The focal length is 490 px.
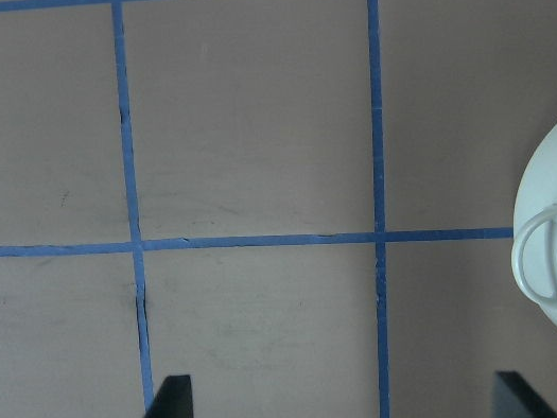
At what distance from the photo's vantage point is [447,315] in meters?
0.466

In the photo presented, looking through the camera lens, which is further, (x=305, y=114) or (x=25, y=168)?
(x=25, y=168)

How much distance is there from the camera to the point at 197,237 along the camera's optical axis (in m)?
0.486

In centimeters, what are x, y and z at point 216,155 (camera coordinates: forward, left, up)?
(47.4, 5.9, 5.1)

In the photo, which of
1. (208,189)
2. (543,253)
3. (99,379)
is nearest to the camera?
(543,253)

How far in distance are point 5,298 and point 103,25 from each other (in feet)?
0.961

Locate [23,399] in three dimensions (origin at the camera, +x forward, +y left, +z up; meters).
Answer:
(0.529, 0.268, -0.201)

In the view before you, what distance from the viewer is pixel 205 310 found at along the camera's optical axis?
0.494 m

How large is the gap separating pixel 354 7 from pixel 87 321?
0.404 metres

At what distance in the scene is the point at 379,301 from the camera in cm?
47.2

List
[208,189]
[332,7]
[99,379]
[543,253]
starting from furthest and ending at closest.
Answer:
[99,379]
[208,189]
[332,7]
[543,253]

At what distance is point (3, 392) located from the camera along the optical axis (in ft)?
1.742

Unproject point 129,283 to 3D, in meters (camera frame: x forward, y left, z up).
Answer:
(0.500, 0.149, -0.075)

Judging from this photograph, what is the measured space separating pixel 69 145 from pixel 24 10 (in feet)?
0.442

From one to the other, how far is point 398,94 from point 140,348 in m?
0.357

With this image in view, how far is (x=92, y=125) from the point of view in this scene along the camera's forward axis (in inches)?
19.08

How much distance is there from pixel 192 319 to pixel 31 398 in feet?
0.648

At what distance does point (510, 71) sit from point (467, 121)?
5.8cm

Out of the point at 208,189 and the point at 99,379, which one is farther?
the point at 99,379

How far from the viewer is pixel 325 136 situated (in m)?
0.460

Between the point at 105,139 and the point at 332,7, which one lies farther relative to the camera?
the point at 105,139

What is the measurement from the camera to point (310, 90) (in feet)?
1.497

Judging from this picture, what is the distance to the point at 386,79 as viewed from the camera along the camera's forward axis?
447 millimetres
